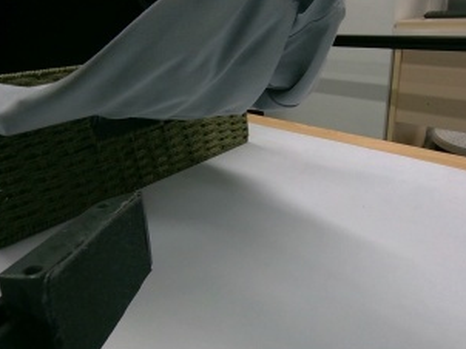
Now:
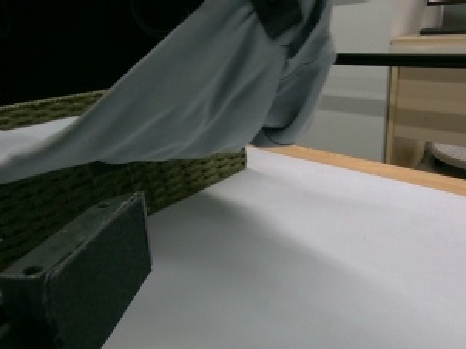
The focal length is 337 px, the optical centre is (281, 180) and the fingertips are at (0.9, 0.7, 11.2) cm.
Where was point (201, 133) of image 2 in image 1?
[206, 89]
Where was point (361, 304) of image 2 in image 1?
[363, 266]
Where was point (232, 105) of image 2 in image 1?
[239, 61]
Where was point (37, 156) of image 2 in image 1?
[43, 103]
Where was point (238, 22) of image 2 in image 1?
out of view
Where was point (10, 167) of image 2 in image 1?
[15, 114]
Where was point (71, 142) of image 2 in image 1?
[76, 90]
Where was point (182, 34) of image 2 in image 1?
out of view
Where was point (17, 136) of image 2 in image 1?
[22, 89]
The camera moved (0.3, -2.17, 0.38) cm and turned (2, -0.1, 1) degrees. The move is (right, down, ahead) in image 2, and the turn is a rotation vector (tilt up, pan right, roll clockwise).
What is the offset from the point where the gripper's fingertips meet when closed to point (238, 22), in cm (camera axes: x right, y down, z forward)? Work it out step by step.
Same point in image 1: out of view, so can't triangulate
Depth by eye ≈ 20.8 cm
Right of the camera = (x − centre x) × depth ÷ focal length = (238 − 281) × 20.8 ÷ 337 = -2.7 cm
Down from the camera = (y − centre y) × depth ÷ focal length = (22 − 180) × 20.8 ÷ 337 = -9.8 cm
From the fingertips = (right, down, depth) − fingertips = (-2.7, -9.8, 20.8) − (0.9, 0.7, 11.2) = (-3.6, -10.5, 9.6) cm
If I closed now, would that point be between the fingertips? no
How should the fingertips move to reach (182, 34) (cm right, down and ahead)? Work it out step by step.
Same point in image 1: out of view, so can't triangulate
Depth by eye ≈ 20.2 cm
Right of the camera = (x − centre x) × depth ÷ focal length = (182 − 281) × 20.2 ÷ 337 = -5.9 cm
Down from the camera = (y − centre y) × depth ÷ focal length = (34 − 180) × 20.2 ÷ 337 = -8.8 cm
From the fingertips = (right, down, depth) − fingertips = (-5.9, -8.8, 20.2) − (0.9, 0.7, 11.2) = (-6.8, -9.5, 9.0) cm
If I closed now, would that point be between the fingertips? no
